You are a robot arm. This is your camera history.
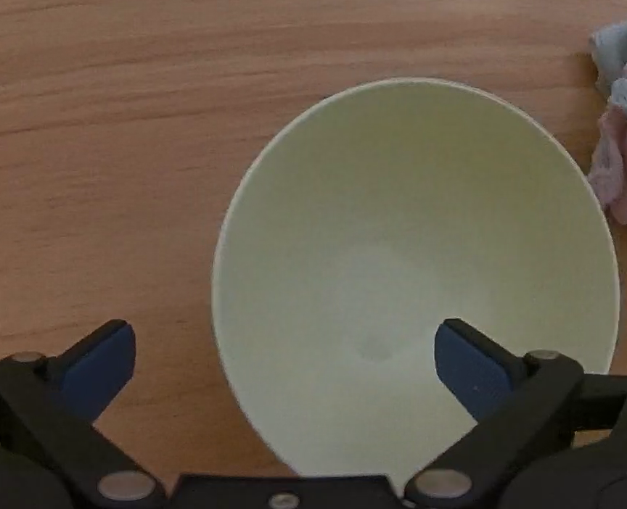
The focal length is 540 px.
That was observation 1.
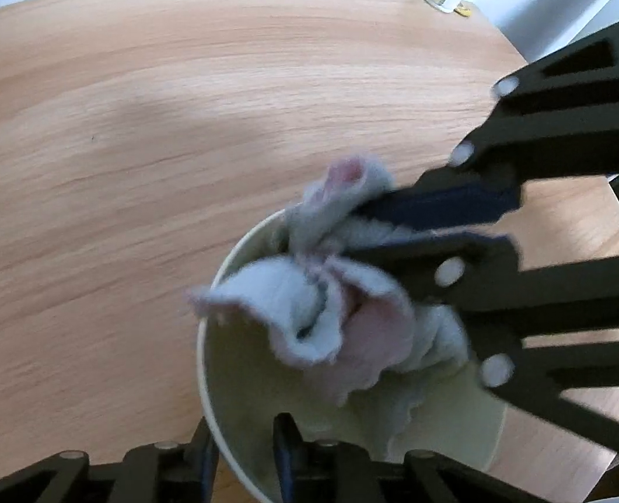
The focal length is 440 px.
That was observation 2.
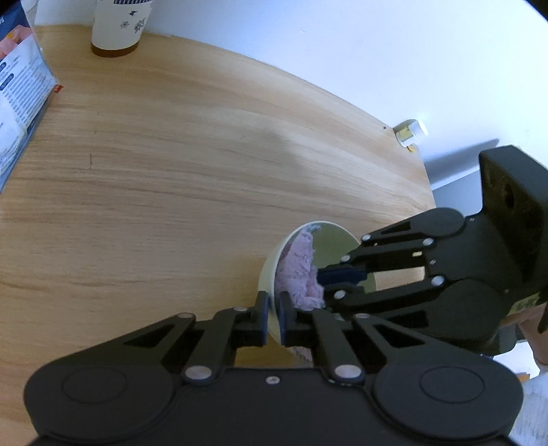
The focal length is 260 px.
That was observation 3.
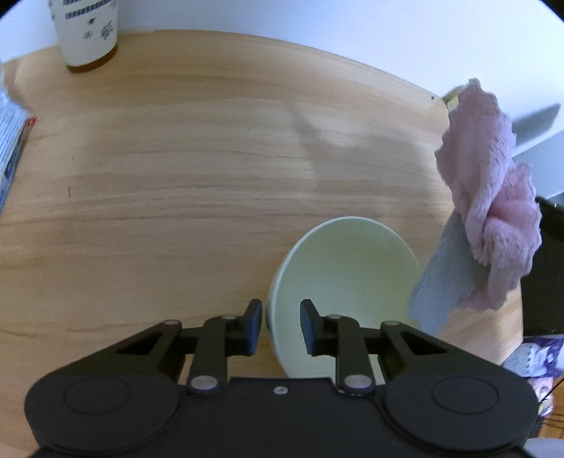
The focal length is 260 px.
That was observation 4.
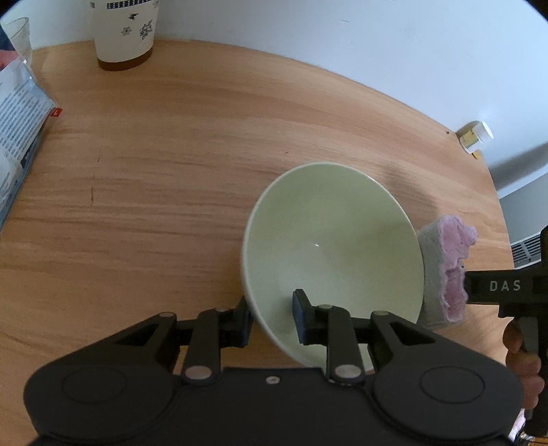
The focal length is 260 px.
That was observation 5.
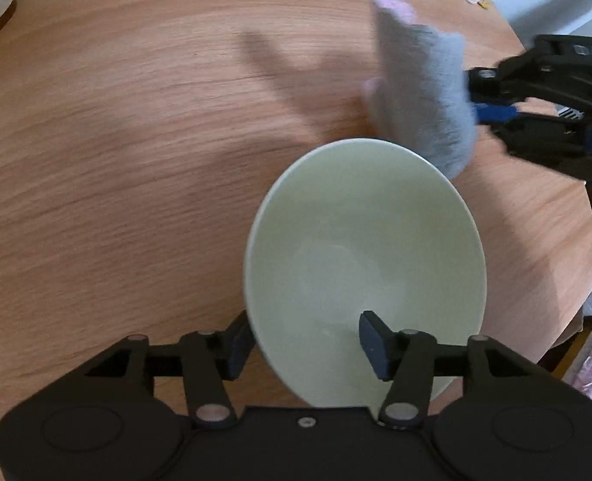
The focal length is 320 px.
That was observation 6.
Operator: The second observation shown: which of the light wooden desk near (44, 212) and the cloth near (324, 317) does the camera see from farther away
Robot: I think the light wooden desk.
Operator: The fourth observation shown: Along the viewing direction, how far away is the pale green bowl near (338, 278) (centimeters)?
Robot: It's about 17.6 cm away.
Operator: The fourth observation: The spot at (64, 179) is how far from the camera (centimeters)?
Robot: 14.9 cm or so.
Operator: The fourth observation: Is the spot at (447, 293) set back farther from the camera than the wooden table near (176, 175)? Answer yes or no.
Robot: no
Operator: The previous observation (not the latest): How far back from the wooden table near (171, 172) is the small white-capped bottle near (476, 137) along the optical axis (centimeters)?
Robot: Around 15.8 cm deeper.
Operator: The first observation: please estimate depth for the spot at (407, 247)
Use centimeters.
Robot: Estimated at 16.7 cm.
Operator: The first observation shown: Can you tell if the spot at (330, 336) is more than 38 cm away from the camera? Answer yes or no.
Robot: no
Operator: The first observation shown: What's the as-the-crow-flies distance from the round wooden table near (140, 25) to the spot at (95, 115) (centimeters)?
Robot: Approximately 4.1 cm.
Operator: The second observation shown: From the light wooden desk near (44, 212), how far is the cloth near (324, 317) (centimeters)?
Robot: It's about 14.0 cm.
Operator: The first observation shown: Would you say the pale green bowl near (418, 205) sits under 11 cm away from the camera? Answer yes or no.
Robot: no
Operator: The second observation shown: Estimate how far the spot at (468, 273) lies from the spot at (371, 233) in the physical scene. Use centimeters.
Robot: It's about 3.4 cm.
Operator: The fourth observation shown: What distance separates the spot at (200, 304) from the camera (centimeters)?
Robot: 16.8 cm from the camera.
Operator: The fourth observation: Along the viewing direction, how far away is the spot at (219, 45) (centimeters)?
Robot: That's 22.6 cm.
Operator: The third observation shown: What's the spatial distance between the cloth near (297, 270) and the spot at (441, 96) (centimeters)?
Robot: Straight line: 48.0 cm.
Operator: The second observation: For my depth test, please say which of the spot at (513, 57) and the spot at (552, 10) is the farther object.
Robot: The spot at (552, 10), I'd say.
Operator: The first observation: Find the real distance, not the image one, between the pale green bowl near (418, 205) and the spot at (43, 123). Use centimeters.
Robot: Looks like 13.6 cm.
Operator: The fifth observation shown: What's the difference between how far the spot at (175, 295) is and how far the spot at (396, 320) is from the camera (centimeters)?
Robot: Approximately 6.4 cm.
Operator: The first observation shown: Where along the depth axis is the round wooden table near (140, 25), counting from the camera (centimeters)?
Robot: Looks like 18.8 cm.
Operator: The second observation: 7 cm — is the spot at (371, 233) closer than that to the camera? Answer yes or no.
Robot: no
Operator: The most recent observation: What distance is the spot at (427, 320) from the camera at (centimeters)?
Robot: Depth: 15.3 cm.
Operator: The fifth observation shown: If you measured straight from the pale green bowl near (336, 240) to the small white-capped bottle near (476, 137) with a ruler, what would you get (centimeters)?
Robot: Around 40.7 cm, point to point.
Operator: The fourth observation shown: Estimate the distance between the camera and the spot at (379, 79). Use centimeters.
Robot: Somewhere near 30.1 cm.
